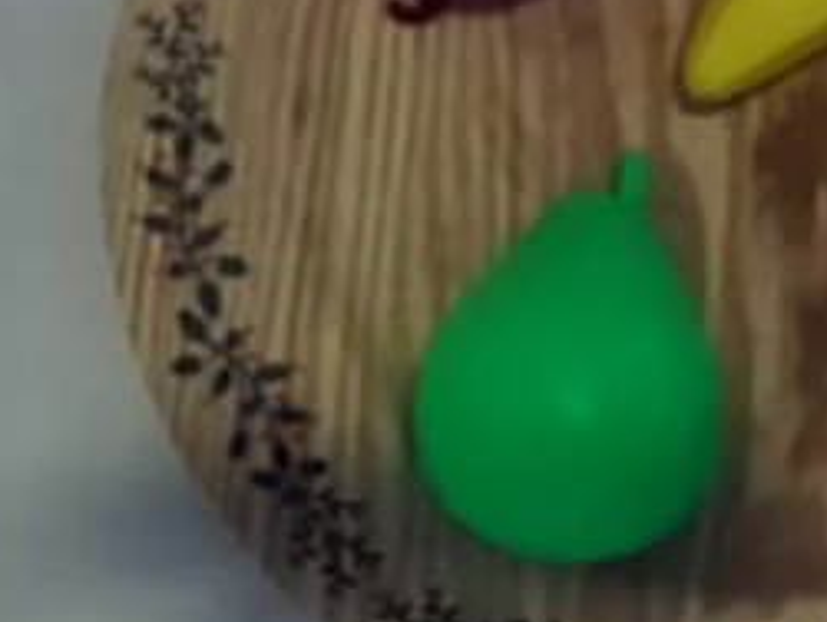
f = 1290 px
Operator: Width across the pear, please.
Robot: Measured across, the pear comes to 6.8cm.
